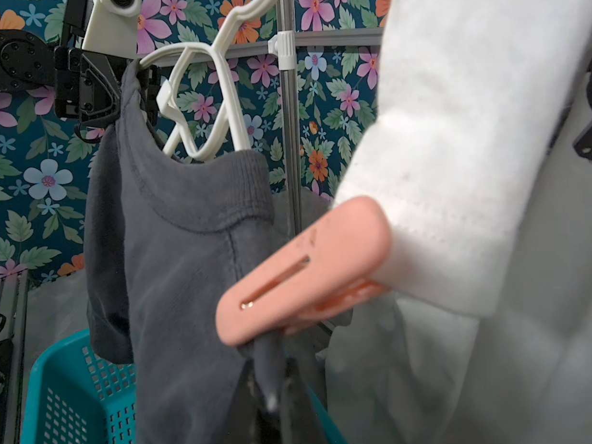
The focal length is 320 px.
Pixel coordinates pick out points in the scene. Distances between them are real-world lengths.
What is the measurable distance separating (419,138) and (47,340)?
684 mm

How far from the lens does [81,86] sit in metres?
0.280

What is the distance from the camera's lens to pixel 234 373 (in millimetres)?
109

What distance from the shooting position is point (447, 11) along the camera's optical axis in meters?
0.086

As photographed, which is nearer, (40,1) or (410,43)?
(410,43)

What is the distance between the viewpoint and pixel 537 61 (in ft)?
0.270

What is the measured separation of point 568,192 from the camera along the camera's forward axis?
0.223 m

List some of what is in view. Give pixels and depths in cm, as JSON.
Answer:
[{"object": "pin", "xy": [305, 269], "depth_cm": 7.4}]

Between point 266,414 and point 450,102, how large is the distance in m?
0.084

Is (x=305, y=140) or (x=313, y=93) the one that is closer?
(x=313, y=93)

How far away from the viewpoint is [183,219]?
13.6 centimetres

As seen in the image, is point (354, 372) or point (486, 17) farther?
point (354, 372)

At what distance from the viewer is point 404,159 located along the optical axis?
0.285 ft

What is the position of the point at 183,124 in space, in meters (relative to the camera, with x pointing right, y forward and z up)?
(-0.077, 0.208, 0.063)

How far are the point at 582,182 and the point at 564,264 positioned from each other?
49mm

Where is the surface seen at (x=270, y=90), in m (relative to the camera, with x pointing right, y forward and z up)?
(-0.075, 0.886, 0.351)

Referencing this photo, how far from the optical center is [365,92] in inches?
28.08

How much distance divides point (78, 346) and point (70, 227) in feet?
1.376
